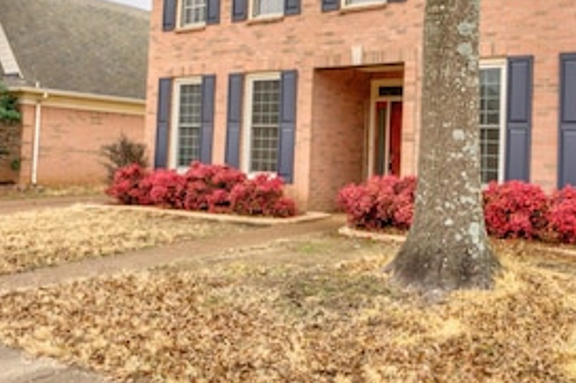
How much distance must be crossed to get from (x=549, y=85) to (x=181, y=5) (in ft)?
27.7

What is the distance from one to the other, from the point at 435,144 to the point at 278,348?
7.94 ft

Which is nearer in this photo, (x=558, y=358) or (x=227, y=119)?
(x=558, y=358)

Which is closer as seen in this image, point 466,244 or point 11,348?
point 11,348

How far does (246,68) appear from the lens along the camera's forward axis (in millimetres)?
12230

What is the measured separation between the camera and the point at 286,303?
490 centimetres

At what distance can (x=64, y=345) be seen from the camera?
4141 millimetres

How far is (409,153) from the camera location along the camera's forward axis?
394 inches

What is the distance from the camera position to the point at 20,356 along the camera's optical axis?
4044 mm

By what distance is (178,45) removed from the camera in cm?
1345

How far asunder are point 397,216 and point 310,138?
3.11 m

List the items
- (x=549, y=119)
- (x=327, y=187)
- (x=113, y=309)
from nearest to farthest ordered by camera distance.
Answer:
(x=113, y=309) → (x=549, y=119) → (x=327, y=187)

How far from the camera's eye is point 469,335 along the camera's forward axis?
13.1 ft

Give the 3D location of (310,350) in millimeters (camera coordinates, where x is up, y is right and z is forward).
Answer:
(-954, 155, 3822)

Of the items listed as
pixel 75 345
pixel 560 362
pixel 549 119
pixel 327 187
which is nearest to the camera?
pixel 560 362

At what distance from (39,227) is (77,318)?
17.6ft

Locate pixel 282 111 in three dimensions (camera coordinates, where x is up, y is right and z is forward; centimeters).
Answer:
(162, -7, 1169)

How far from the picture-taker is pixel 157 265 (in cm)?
673

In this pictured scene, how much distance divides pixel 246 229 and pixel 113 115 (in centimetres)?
1155

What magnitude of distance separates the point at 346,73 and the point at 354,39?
0.98 meters

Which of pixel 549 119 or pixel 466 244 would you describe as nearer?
pixel 466 244

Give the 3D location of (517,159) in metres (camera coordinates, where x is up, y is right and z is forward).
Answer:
(0.51, 3.54, 8.90)

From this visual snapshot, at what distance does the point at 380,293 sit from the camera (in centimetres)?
515
